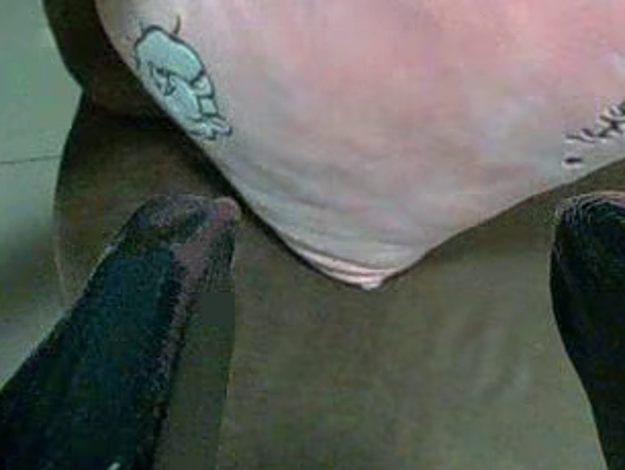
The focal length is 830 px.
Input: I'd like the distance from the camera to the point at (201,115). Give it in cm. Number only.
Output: 45.6
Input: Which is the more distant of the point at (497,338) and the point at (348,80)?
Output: point at (497,338)
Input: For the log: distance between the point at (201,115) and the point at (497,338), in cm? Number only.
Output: 23.2
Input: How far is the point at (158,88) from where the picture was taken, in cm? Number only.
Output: 46.5
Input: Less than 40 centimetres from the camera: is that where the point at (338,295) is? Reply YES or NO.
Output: NO
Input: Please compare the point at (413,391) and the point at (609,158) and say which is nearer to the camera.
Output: point at (609,158)
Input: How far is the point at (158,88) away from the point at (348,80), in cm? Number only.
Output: 13.2
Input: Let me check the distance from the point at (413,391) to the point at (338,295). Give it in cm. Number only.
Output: 7.7
